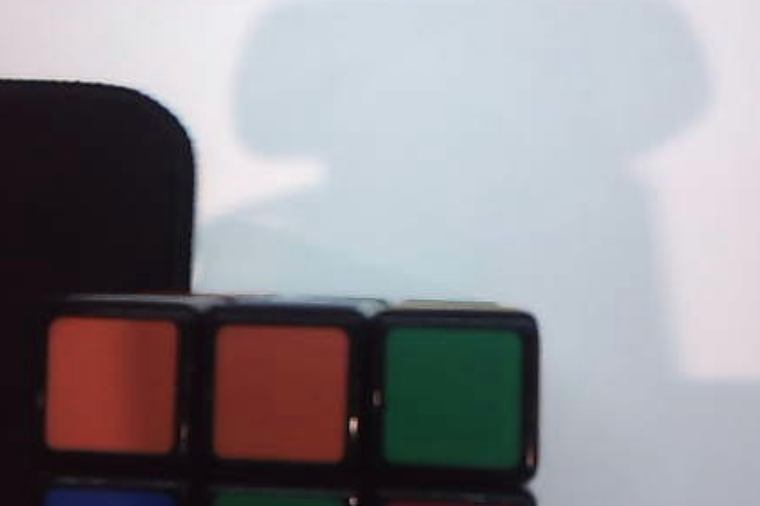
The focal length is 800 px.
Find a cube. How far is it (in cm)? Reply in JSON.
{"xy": [286, 485], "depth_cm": 8.9}
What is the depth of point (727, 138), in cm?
14.5
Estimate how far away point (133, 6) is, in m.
0.15
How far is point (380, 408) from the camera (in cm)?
8.9
